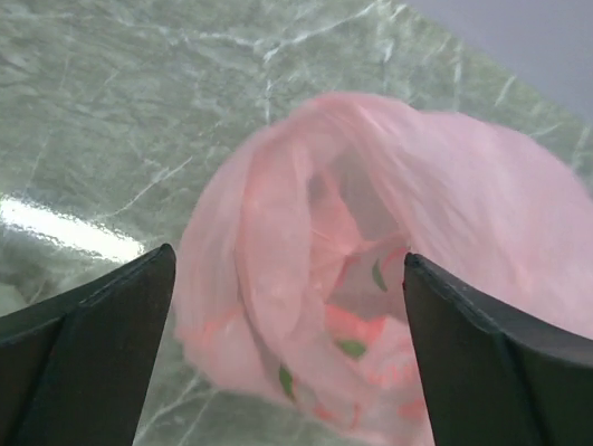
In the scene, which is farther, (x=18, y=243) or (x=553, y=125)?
(x=553, y=125)

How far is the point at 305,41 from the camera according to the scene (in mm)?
440

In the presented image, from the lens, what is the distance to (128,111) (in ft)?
1.194

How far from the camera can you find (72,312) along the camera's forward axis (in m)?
0.089

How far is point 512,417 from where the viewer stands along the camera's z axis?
7.2 cm

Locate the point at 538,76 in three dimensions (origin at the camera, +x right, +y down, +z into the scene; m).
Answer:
(0.316, -0.191, 0.553)

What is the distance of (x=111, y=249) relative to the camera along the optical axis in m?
0.344

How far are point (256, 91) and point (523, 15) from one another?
319 mm

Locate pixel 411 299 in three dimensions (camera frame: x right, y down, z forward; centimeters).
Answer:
(3.8, 2.5, 14.3)

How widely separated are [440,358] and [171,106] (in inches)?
13.08

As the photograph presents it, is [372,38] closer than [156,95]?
No

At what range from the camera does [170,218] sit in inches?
14.36

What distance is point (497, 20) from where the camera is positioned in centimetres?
49.2

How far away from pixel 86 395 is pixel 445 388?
3.24 inches

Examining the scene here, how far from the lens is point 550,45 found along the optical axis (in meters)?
0.501

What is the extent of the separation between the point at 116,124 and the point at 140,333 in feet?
0.926

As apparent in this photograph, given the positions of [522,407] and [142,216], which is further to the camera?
[142,216]

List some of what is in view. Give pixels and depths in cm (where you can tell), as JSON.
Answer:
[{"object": "green marbled counter", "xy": [118, 49], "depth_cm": 36.7}, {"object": "pink plastic bag", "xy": [486, 195]}]
